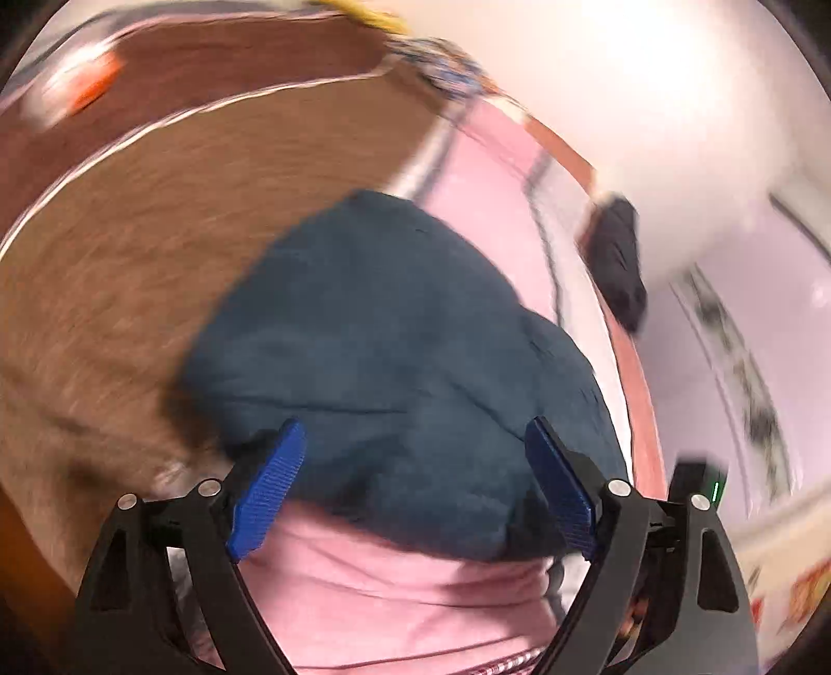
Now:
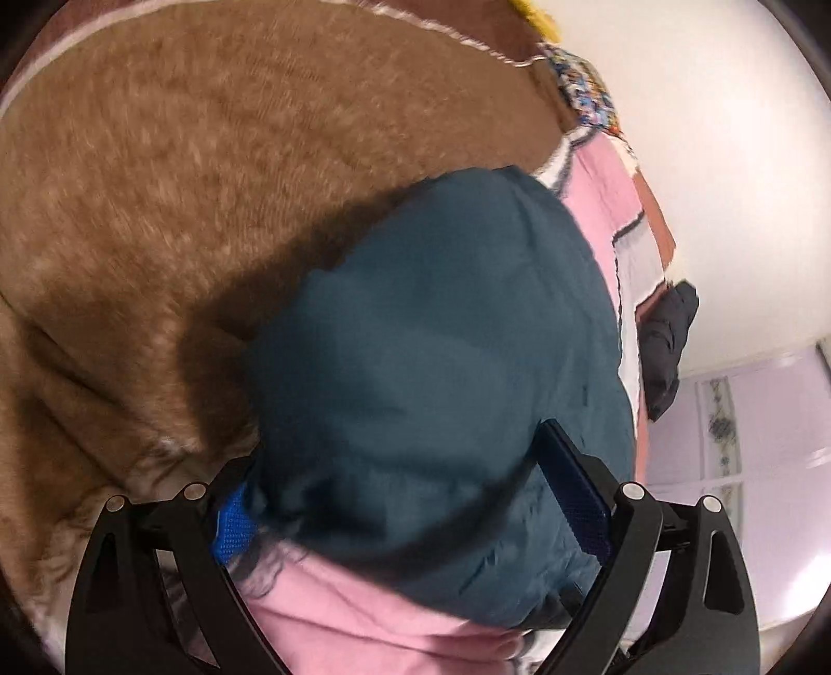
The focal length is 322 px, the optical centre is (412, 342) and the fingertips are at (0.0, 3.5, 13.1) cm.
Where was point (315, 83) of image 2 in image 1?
[185, 206]
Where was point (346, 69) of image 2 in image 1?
[204, 181]
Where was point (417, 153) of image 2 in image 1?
[275, 222]
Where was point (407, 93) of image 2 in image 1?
[259, 172]
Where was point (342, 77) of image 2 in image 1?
[203, 189]
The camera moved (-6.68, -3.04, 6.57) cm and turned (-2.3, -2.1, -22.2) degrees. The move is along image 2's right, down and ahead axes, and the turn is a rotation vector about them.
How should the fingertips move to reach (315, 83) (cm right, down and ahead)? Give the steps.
Match in image 1: (185, 206)
Lens distortion: too large to triangulate
Estimated depth ≈ 14.0 cm
Right of the camera ≈ -5.8 cm
Down from the camera ≈ -15.6 cm
Offset = (right, down, depth) - fingertips = (-5.8, -15.6, 14.0) - (0.0, 3.5, 13.1) = (-5.8, -19.1, 0.9) cm
Between the fingers? no
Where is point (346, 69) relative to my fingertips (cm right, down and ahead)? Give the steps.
Match in image 1: (204, 181)
Lens distortion: too large to triangulate
Estimated depth ≈ 15.8 cm
Right of the camera ≈ -4.5 cm
Down from the camera ≈ -18.8 cm
Offset = (right, down, depth) - fingertips = (-4.5, -18.8, 15.8) - (0.0, 3.5, 13.1) = (-4.5, -22.3, 2.7) cm
Between the fingers? no
